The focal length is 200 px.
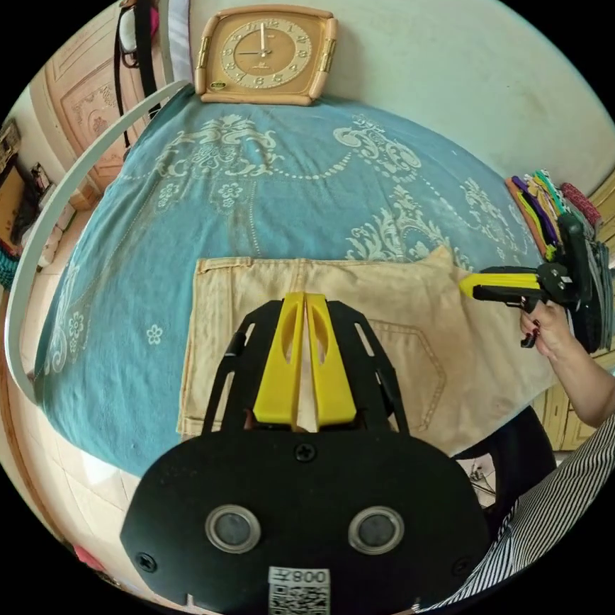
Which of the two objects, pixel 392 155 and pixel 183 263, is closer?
pixel 183 263

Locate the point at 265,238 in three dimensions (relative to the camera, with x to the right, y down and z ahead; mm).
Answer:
(-67, -110, 301)

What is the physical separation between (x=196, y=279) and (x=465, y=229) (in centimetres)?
61.9

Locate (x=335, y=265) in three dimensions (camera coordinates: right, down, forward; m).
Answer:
(0.040, -0.059, 0.275)

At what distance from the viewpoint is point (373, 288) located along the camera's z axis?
0.903ft

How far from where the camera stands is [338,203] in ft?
1.137

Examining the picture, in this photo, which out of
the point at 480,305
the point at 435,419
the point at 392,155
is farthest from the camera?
the point at 392,155

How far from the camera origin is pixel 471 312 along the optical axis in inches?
12.34

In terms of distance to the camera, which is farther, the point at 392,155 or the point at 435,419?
the point at 392,155

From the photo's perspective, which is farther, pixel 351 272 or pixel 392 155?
pixel 392 155

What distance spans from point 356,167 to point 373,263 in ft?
0.916

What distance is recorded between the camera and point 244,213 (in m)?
0.308

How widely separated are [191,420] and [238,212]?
1.052 feet

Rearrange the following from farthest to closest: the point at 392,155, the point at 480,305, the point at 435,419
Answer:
the point at 392,155 → the point at 480,305 → the point at 435,419

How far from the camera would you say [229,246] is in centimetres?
28.7

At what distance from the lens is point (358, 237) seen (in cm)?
33.1

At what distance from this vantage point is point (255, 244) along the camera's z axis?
0.295m

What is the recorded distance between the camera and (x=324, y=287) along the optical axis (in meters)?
0.264

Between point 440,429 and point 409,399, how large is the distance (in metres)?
0.082

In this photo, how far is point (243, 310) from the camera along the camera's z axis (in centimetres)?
23.4

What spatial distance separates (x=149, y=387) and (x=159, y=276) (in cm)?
16.5

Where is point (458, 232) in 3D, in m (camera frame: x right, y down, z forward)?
(0.385, -0.187, 0.396)

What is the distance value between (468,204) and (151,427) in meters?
0.911
